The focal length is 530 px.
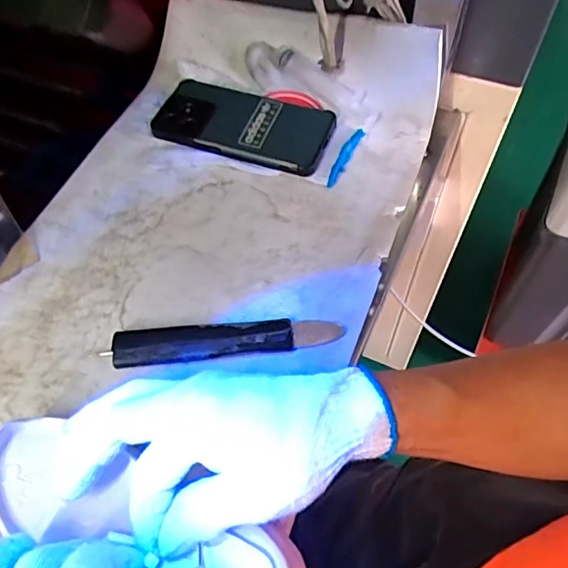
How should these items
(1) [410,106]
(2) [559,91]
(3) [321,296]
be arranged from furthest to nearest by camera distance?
(2) [559,91] → (1) [410,106] → (3) [321,296]

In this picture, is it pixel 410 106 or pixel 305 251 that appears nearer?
pixel 305 251

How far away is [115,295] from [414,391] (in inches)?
9.69

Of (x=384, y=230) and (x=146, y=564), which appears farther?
(x=384, y=230)

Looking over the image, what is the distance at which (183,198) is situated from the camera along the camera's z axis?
47.7 centimetres

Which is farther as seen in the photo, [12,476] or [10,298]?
[10,298]

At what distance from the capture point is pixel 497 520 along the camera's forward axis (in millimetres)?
454

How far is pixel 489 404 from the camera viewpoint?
1.052 feet

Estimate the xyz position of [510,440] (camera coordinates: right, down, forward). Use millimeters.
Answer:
(141, 97, 329)

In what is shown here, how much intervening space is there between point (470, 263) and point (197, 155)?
0.971 meters

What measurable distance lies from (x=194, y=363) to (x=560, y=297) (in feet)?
2.288

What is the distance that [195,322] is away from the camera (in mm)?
407

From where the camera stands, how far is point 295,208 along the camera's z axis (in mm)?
468

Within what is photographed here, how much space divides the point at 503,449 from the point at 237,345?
18.9 cm

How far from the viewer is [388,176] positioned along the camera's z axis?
1.608ft

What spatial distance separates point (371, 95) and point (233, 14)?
16.7 cm

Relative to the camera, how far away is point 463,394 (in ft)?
1.043

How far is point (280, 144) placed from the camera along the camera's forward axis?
0.480m

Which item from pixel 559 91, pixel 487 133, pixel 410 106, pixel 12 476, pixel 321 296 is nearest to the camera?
pixel 12 476

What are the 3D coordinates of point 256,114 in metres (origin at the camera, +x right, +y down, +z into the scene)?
(-0.026, -0.162, 0.506)

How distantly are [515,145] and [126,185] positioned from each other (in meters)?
1.396

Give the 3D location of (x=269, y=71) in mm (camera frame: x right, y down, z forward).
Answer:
(-14, -212, 529)

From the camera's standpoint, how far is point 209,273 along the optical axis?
0.434 m
